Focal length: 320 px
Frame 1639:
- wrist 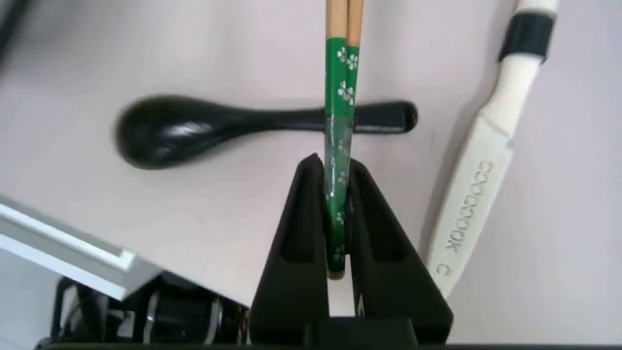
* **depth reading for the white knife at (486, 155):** 0.186 meters
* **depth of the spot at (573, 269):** 0.199 meters
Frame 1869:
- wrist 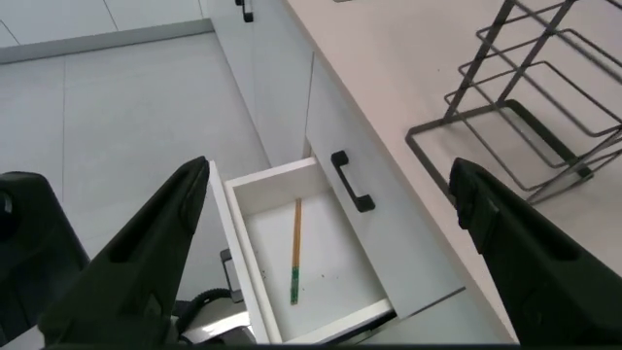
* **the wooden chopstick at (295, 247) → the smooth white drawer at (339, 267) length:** 0.103 meters
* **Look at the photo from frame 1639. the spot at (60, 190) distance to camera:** 0.178 meters
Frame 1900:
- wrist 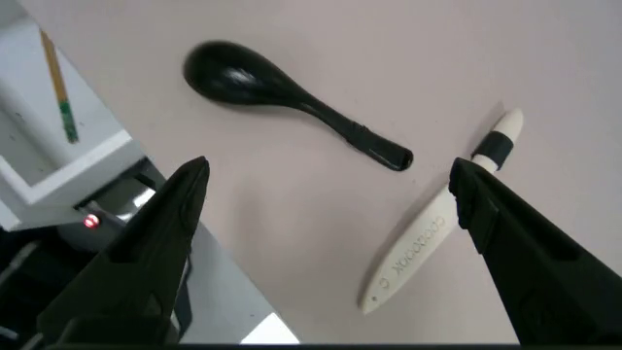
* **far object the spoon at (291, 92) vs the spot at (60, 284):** The spot at (60, 284)
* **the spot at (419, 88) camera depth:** 0.257 meters
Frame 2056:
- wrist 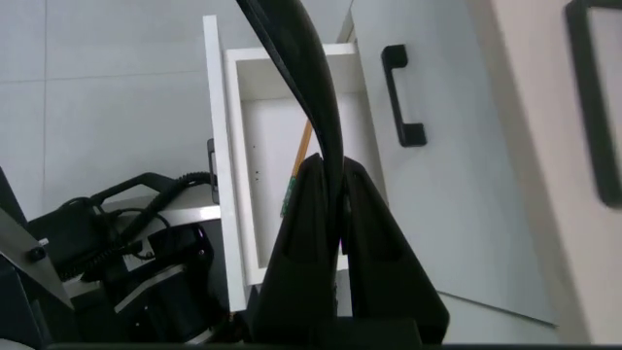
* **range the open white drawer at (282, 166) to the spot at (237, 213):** 0.198 meters
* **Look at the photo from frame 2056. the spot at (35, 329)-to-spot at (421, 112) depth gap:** 0.088 meters
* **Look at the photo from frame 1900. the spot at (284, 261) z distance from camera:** 0.214 meters
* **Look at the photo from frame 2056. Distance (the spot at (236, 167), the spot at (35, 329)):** 0.254 meters
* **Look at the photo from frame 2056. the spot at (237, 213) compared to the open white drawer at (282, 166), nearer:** The spot at (237, 213)
